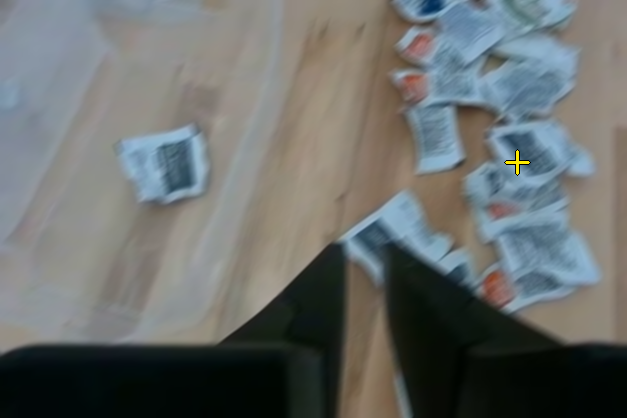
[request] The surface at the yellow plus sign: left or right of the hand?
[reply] Right
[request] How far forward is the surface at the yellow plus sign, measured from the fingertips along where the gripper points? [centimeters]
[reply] 14.6 centimeters
